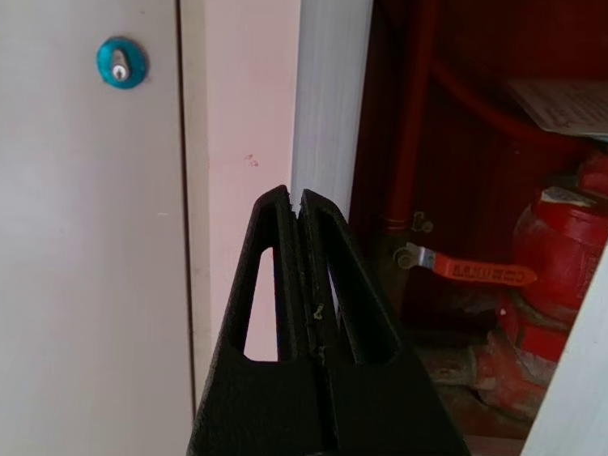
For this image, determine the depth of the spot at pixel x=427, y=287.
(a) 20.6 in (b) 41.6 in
(a)
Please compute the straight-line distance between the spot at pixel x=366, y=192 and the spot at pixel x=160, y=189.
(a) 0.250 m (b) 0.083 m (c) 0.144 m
(a)
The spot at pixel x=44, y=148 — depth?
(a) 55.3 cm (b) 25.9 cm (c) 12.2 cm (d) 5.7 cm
(a)
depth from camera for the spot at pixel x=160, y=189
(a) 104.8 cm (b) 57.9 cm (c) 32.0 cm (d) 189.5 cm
(b)
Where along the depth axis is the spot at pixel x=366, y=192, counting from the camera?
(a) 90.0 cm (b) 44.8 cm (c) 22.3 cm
(b)
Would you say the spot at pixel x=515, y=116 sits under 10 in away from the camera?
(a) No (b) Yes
(a)
